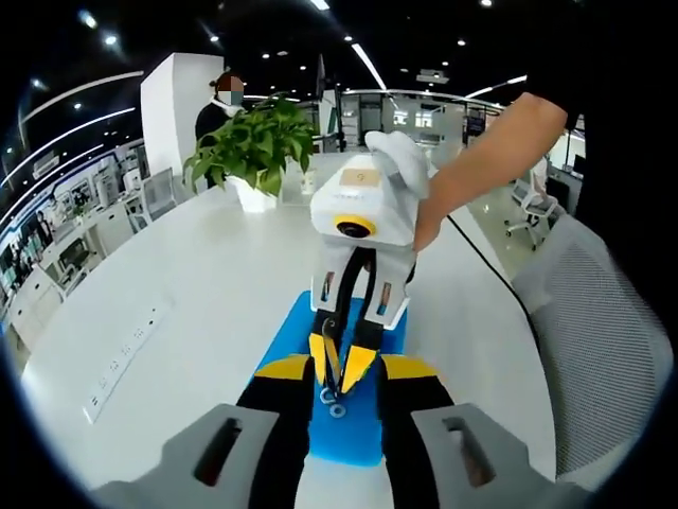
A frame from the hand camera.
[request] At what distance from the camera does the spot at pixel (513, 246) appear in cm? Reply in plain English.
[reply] I'd say 178.0cm.
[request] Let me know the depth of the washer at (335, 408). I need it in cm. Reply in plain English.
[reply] 17.9cm or so.
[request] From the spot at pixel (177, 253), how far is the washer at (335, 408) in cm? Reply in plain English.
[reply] Estimated: 51.9cm.
